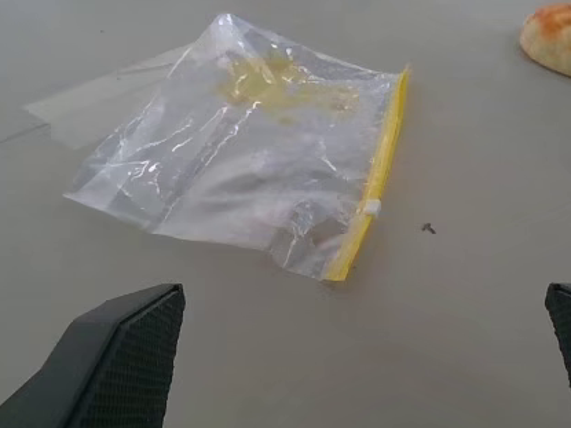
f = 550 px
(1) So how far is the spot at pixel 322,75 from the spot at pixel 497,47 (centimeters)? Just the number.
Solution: 18.0
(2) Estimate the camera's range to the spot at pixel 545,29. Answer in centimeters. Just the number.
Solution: 44.0
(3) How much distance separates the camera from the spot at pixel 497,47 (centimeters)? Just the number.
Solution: 46.7
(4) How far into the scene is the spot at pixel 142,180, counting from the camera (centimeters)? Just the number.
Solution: 28.7
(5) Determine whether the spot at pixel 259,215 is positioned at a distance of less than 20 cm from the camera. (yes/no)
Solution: No.
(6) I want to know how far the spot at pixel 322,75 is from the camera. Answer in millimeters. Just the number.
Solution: 387
